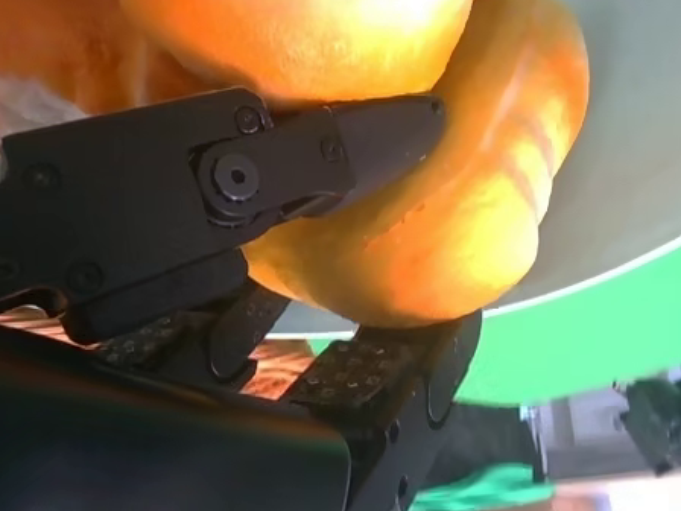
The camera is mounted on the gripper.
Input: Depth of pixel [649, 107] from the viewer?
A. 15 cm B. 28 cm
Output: A
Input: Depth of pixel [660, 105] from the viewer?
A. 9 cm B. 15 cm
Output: B
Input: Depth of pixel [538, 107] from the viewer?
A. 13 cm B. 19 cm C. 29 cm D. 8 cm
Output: A
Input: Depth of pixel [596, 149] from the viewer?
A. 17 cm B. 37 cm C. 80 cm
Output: A
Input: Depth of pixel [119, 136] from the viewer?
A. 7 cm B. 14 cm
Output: A
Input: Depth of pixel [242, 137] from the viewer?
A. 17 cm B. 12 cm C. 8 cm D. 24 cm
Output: C
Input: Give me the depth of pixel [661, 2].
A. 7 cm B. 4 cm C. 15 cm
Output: C
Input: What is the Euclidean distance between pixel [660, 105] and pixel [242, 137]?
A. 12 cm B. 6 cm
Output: A
